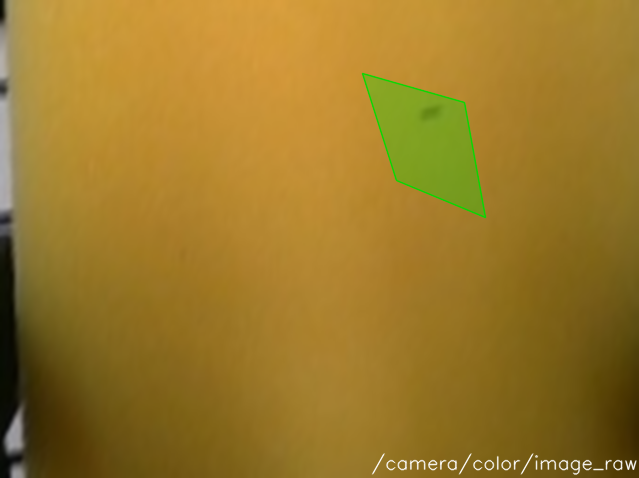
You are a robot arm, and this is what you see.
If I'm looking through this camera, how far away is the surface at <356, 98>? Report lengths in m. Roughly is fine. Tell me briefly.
Estimated at 0.07 m.
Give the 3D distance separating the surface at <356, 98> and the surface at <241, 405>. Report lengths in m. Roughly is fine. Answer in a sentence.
The distance is about 0.03 m.
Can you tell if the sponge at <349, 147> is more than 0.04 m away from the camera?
yes
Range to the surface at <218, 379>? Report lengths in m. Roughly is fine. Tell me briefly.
Approximately 0.07 m.
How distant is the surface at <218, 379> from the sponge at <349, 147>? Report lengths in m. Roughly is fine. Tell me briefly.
~0.02 m
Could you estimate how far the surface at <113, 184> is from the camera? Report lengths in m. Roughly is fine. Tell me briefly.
Roughly 0.07 m from the viewpoint.
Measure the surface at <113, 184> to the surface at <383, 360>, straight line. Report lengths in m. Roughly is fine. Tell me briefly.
About 0.03 m, straight-line.
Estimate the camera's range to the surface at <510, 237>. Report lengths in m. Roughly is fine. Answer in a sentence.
I'd estimate 0.07 m.
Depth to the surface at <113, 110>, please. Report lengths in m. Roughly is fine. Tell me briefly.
0.07 m.
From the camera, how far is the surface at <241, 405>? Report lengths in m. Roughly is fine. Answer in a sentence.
It's 0.07 m away.
